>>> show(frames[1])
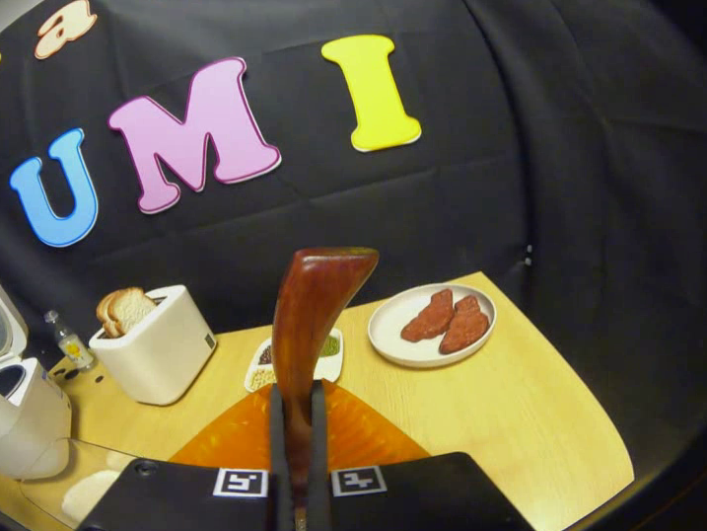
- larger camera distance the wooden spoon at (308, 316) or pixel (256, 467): the wooden spoon at (308, 316)
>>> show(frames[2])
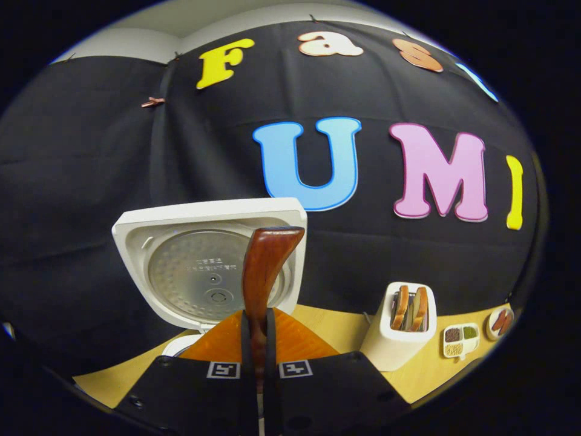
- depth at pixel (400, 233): 49.5 cm
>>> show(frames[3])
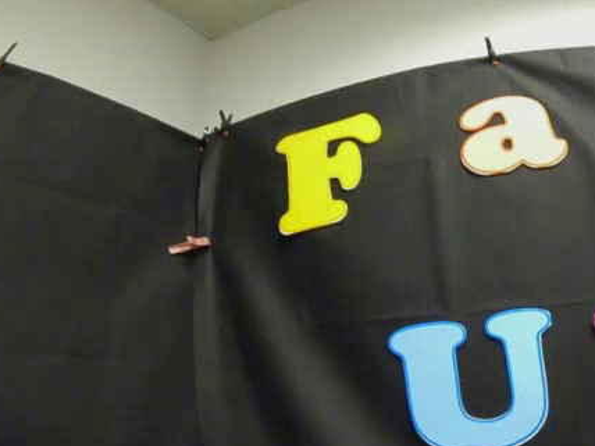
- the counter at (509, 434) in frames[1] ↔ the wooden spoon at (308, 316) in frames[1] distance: 29.8 cm
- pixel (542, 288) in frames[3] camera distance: 75.2 cm
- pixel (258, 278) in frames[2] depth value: 10.1 cm
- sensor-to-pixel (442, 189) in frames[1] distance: 66.9 cm
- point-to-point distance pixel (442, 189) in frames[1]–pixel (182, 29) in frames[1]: 73.6 cm
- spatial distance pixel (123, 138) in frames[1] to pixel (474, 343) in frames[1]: 81.4 cm
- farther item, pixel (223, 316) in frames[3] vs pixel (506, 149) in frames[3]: pixel (223, 316) in frames[3]
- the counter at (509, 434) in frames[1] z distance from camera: 25.3 cm
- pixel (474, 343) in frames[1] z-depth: 38.7 cm
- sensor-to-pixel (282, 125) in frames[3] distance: 125.2 cm
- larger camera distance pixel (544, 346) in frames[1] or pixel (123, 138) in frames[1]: pixel (123, 138) in frames[1]
